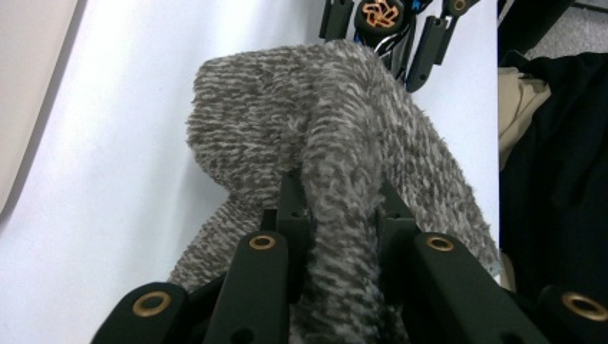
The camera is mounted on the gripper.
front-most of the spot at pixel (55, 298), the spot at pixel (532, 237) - The spot at pixel (55, 298).
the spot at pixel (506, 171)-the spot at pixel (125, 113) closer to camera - The spot at pixel (125, 113).
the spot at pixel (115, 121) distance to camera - 19.1 cm.
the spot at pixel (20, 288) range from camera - 16.6 cm.
